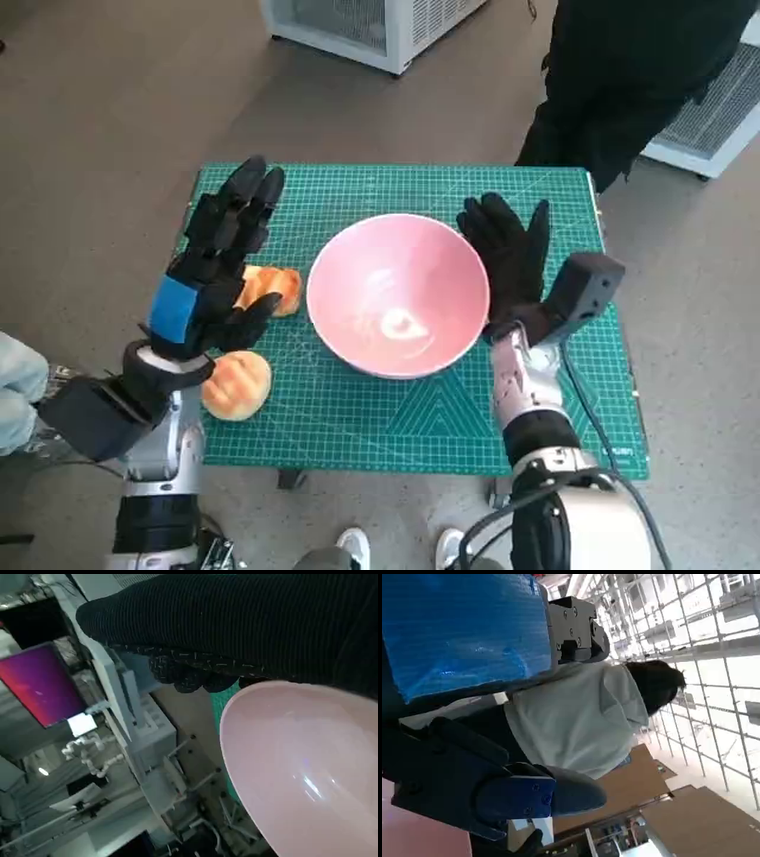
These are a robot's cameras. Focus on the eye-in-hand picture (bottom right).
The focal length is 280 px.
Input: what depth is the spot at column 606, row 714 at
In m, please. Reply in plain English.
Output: The spot at column 606, row 714 is at a depth of 0.820 m.
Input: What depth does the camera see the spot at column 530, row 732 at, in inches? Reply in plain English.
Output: Measured from the camera, the spot at column 530, row 732 is 32.7 in away.
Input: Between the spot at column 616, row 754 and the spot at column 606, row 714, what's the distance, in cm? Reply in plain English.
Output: The segment joining the spot at column 616, row 754 and the spot at column 606, row 714 has a length of 13.7 cm.
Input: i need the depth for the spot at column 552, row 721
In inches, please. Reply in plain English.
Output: Relative to the camera, the spot at column 552, row 721 sits at a depth of 32.7 in.
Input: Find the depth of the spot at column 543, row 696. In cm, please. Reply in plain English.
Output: The estimated depth of the spot at column 543, row 696 from the camera is 84.3 cm.
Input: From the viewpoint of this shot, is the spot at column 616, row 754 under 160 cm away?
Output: Yes.
